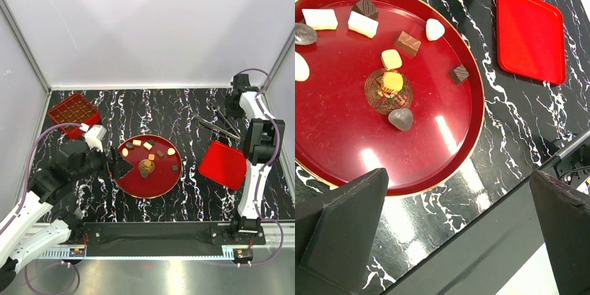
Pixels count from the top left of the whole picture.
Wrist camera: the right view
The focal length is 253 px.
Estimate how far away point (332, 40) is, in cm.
33.5
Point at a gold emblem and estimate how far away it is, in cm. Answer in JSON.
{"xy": [377, 97], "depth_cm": 35.5}
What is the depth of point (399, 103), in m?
0.370
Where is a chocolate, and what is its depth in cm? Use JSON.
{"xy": [408, 43], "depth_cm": 37.4}
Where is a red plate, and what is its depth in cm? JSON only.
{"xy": [332, 133], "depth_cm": 32.2}
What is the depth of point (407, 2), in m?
0.382
